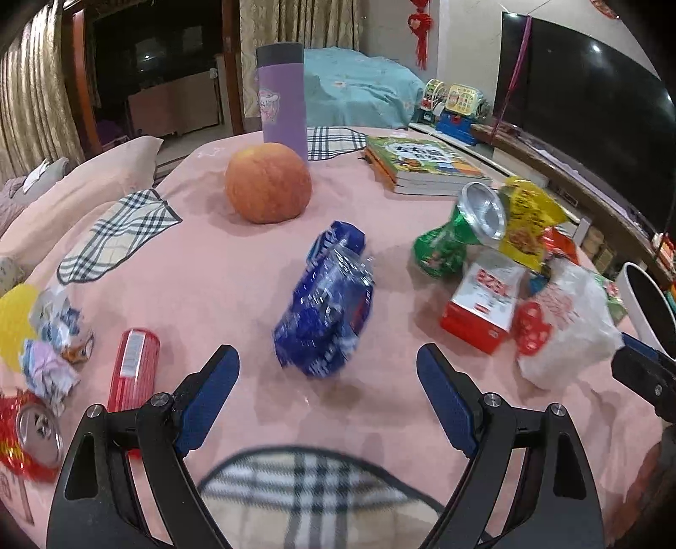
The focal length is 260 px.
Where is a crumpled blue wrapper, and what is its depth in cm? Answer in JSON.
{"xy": [327, 310], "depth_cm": 13.5}
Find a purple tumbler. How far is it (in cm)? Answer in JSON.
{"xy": [282, 99], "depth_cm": 27.2}
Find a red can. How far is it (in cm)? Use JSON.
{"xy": [133, 363], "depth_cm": 12.6}
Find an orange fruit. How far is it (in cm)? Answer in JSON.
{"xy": [268, 187], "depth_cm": 23.9}
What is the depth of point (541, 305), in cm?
14.5
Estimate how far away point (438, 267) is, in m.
0.19
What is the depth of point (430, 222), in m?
0.27
